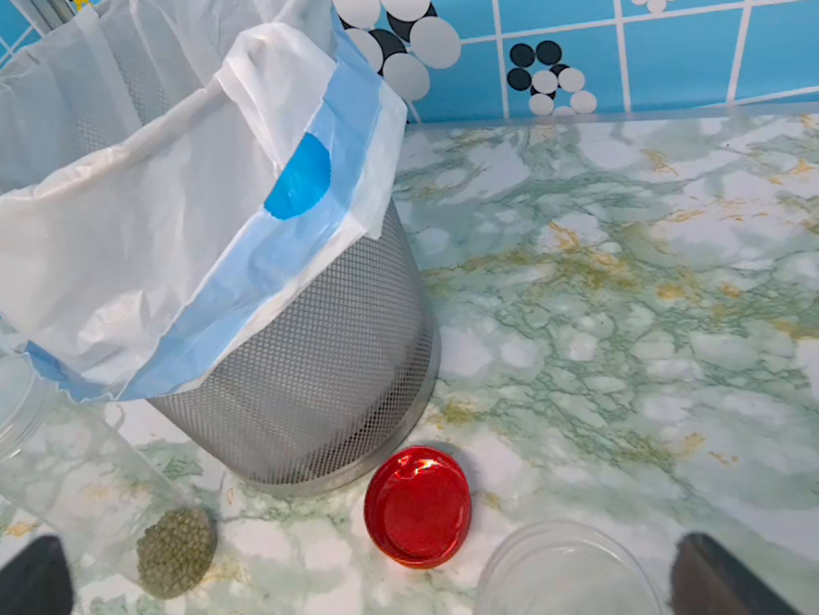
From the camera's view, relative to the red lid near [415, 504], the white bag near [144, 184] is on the left.
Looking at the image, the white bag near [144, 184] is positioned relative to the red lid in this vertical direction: up.
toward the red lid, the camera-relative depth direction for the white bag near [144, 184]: farther
